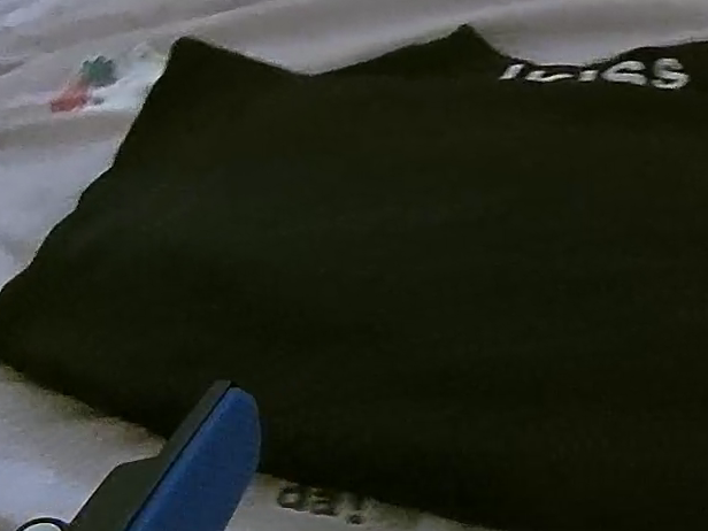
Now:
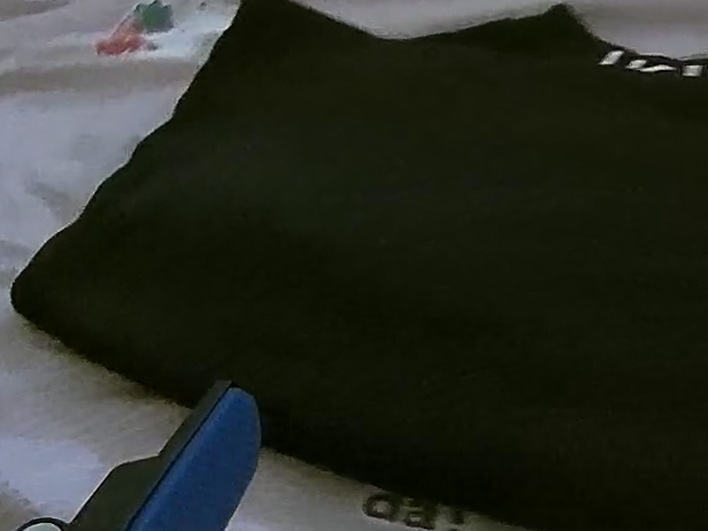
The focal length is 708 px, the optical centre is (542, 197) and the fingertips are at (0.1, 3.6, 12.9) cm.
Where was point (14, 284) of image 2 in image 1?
out of view
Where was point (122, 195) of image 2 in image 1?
[71, 238]
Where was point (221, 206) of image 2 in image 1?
[152, 240]
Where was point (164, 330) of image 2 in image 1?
[114, 356]
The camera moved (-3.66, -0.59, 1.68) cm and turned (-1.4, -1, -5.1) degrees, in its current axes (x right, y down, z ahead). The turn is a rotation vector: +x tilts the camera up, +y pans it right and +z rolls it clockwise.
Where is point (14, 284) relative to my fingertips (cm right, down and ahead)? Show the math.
In image 1: out of view, so can't triangulate
Depth by eye ≈ 22.0 cm
Right of the camera ≈ -20.8 cm
Down from the camera ≈ 3.4 cm
From the fingertips = (right, down, depth) - fingertips = (-20.8, 3.4, 22.0) - (0.1, 3.6, 12.9) = (-20.9, -0.2, 9.1) cm
Between the fingers? no
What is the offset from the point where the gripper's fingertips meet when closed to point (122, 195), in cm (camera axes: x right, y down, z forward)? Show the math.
In image 1: (71, 238)
Lens distortion: too large to triangulate
Depth by eye ≈ 25.7 cm
Right of the camera ≈ -17.5 cm
Down from the camera ≈ -0.1 cm
From the fingertips = (right, down, depth) - fingertips = (-17.5, -0.1, 25.7) - (0.1, 3.6, 12.9) = (-17.6, -3.7, 12.8) cm
Between the fingers? no
